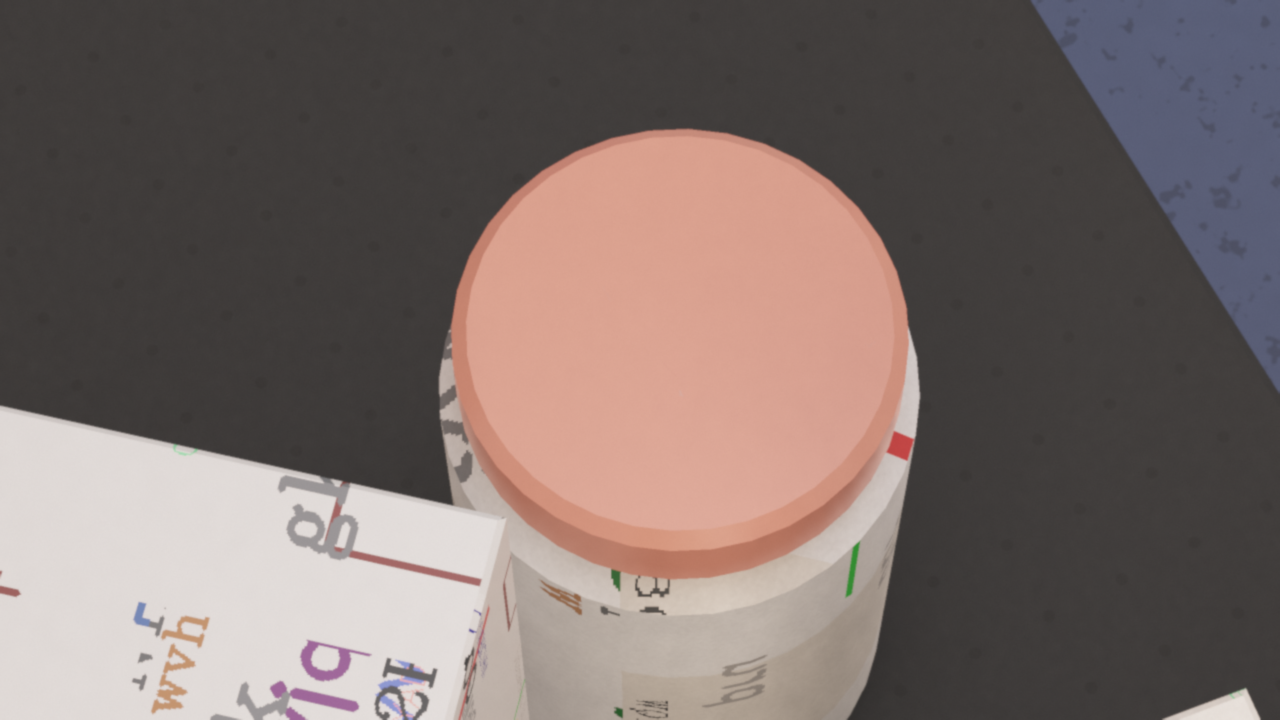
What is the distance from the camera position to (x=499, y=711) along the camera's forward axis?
0.437 metres

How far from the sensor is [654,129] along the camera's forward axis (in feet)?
1.990

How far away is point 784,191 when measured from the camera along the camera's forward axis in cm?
47.0

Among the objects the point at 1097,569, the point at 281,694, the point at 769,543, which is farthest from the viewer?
the point at 1097,569

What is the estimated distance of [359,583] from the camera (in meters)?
0.399

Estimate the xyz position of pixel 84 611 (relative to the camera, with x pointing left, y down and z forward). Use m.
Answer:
(0.061, 0.028, 0.397)

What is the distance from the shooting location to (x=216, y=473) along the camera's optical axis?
0.404 m

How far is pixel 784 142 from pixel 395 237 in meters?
0.067

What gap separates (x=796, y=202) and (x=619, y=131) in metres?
0.140

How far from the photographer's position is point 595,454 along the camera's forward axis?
456 millimetres

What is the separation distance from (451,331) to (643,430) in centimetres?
3.9

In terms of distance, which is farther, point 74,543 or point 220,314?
point 220,314

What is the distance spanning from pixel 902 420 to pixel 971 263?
0.124 meters

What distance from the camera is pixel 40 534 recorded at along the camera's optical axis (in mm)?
401

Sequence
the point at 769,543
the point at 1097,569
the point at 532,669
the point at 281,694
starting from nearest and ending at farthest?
the point at 281,694
the point at 769,543
the point at 532,669
the point at 1097,569

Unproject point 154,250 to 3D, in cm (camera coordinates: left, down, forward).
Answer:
(8.1, -1.8, 59.8)

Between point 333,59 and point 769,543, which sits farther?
point 333,59

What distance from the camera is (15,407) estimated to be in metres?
0.588

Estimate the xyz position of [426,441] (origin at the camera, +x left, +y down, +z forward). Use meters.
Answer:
(0.035, 0.013, 0.585)

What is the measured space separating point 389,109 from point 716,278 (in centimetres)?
15.5

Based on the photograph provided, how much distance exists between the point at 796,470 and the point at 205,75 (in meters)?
0.192

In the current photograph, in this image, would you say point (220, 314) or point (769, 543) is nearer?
point (769, 543)

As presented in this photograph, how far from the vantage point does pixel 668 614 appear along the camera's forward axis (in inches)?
18.45
